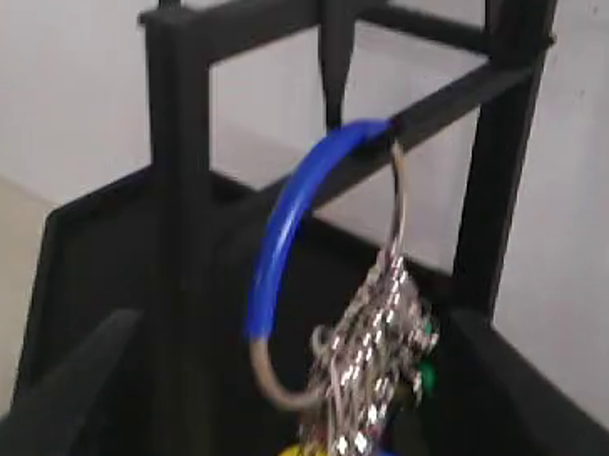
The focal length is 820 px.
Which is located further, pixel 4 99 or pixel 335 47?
pixel 4 99

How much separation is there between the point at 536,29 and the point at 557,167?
0.150m

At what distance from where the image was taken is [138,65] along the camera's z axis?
63.3cm

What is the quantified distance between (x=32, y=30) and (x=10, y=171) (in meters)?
0.176

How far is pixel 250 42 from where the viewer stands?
19.3 centimetres

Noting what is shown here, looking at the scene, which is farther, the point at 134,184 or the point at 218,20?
the point at 134,184

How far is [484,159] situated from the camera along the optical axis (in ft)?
1.210

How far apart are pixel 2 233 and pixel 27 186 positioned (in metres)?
0.052

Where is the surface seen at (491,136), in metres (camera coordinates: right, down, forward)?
(0.082, -0.040, 0.361)

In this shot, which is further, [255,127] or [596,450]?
[255,127]

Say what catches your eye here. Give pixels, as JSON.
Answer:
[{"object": "thin hook", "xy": [335, 57]}]

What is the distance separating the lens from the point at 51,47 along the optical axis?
2.266 feet

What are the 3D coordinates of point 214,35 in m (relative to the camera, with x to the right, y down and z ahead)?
(-0.020, -0.043, 0.183)

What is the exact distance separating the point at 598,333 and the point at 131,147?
1.274 feet

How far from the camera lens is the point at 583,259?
476 millimetres

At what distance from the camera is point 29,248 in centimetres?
77.7

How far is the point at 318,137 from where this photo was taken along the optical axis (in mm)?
554

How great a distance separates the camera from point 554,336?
0.513 metres
